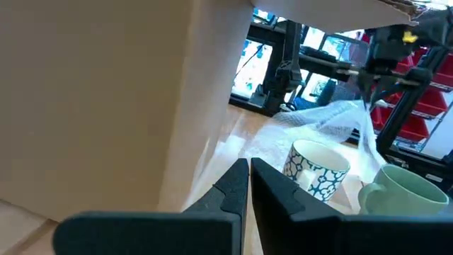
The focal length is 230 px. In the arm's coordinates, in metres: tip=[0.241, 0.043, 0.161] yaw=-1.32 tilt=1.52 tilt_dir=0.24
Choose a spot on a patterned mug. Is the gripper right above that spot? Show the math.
Patterned mug: pixel (316, 166)
Where the gripper would land: below the image
Gap right in the image: about 0.125 m
Gap up in the image: about 0.163 m
Image right, in the arm's axes = (cos(yaw), sin(yaw)) = (cos(-1.32), sin(-1.32)) = (0.248, -0.969)
Image up, in the arm's axes = (-sin(yaw), cos(yaw)) = (0.969, 0.248)
Move = gap right * image right + gap up * image up = 0.125 * (0.248, -0.969) + 0.163 * (0.969, 0.248) = (0.189, -0.081) m
New position = tip + move = (0.241, 0.043) + (0.189, -0.081) = (0.430, -0.038) m
Distance to move = sqrt(0.189^2 + (-0.081)^2) = 0.206 m
Lined up (within 0.02 m)? 0.206 >= 0.02, so no
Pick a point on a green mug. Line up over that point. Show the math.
Green mug: pixel (401, 195)
Where the gripper would land: below the image
Gap right in the image: about 0.257 m
Gap up in the image: about 0.161 m
Image right, in the arm's axes = (cos(yaw), sin(yaw)) = (cos(-1.32), sin(-1.32)) = (0.248, -0.969)
Image up, in the arm's axes = (-sin(yaw), cos(yaw)) = (0.969, 0.248)
Move = gap right * image right + gap up * image up = 0.257 * (0.248, -0.969) + 0.161 * (0.969, 0.248) = (0.220, -0.209) m
New position = tip + move = (0.241, 0.043) + (0.220, -0.209) = (0.461, -0.166) m
Distance to move = sqrt(0.220^2 + (-0.209)^2) = 0.303 m
Already lined up (within 0.02 m)? 0.303 >= 0.02, so no
